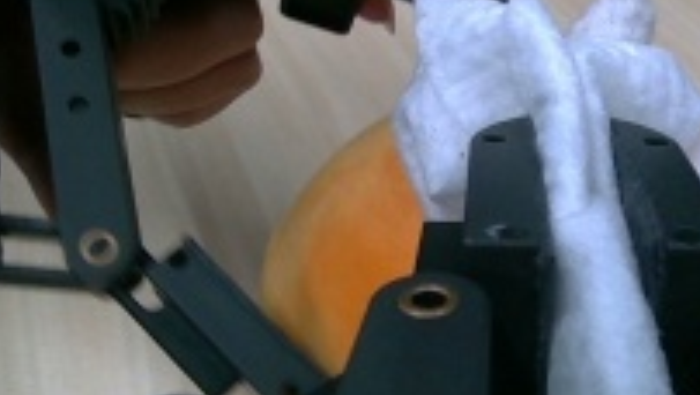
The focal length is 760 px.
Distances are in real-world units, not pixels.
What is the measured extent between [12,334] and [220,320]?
151 mm

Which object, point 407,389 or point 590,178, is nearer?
point 407,389

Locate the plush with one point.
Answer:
(337, 230)

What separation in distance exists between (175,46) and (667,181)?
5.25 inches

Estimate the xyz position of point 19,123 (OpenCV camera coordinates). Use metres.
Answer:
(-0.065, -0.016, 0.165)

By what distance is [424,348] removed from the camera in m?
0.063

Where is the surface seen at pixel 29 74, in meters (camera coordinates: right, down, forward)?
(-0.062, -0.025, 0.162)

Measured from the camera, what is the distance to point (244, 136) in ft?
1.007

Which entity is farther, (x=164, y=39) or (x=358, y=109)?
(x=358, y=109)

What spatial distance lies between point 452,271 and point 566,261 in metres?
0.012

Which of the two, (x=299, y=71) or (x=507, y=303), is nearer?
(x=507, y=303)

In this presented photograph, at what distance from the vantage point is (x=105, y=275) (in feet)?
0.416

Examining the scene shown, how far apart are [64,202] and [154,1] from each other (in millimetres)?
45

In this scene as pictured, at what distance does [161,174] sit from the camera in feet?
0.978

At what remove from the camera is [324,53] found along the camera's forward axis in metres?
0.336

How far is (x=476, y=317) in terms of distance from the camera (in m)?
0.066

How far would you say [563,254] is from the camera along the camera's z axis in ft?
0.264

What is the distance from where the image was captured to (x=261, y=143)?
0.992ft
